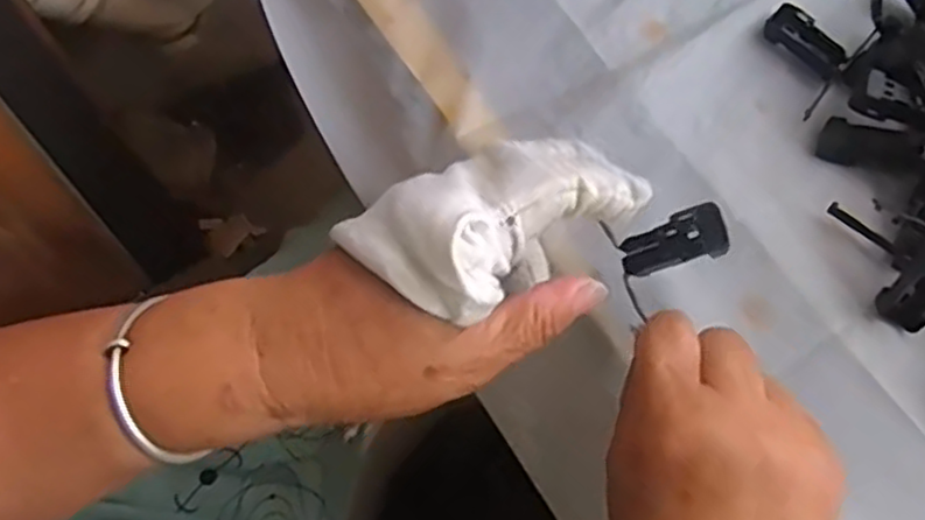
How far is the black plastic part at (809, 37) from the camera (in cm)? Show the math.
Opposite edges: (771, 15), (843, 65)
Physical size ≈ 4.8 cm
Apparent size = √((843 - 771)² + (65 - 15)²) = 88 px
Focal length ≈ 780 px
Depth = focal length · physical size / apparent size = 780 · 4.8 / 88 = 42.5 cm
